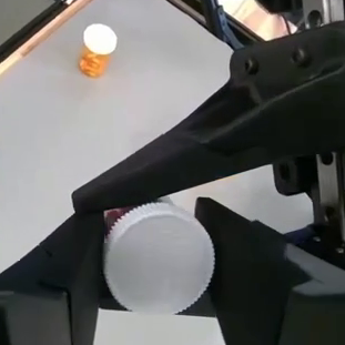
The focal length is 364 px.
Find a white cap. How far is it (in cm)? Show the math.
Location: (132, 275)
Edge pixels: (102, 255), (214, 255)
Span in the image = 214 − 102 = 112 px
Actual span ≈ 2.6 cm
Distance from the camera = focal length × actual span / span in the image = 364 × 2.6 / 112 = 8.4 cm
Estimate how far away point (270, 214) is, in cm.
51.7
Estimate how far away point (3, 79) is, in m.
0.496
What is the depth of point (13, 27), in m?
1.496
